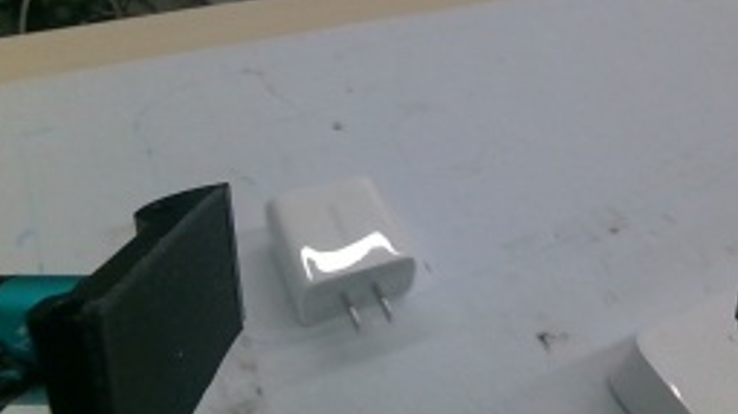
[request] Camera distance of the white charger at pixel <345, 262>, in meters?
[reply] Measured from the camera, the white charger at pixel <345, 262> is 0.236 meters away.
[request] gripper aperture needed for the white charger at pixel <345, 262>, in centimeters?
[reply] The span of the white charger at pixel <345, 262> from edge to edge is 4.6 centimeters.
